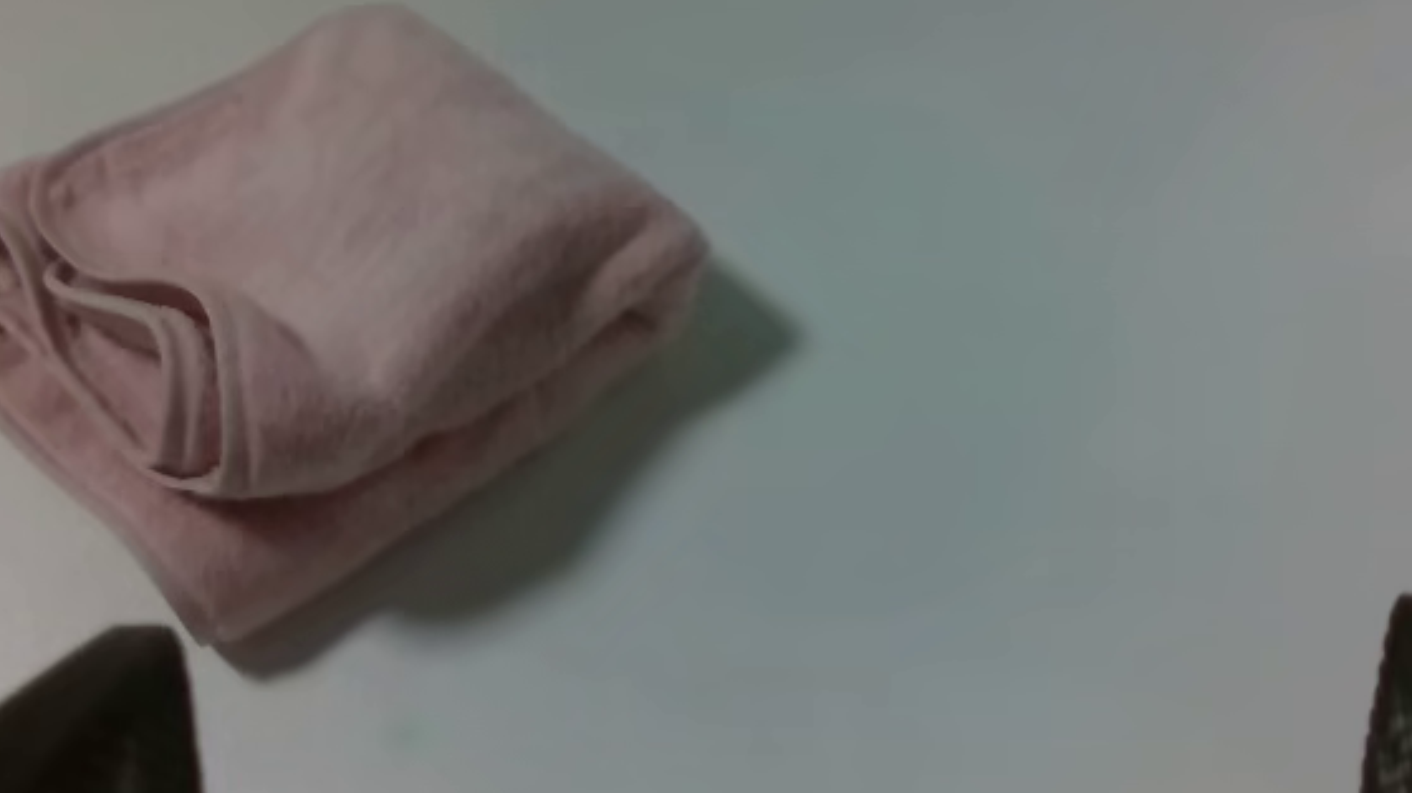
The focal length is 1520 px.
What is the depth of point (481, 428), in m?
0.436
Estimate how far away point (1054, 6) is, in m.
0.559
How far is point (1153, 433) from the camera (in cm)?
43.9
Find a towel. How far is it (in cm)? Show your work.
Position in the image: (324, 304)
Opposite edges: (43, 471), (541, 108)
Size in pixels = sqrt((541 - 43)**2 + (471 - 108)**2) = 616 px
Physical size ~ 18.0 cm
Depth = focal length * physical size / size in pixels = 1520 * 18.0 / 616 = 44.4 cm
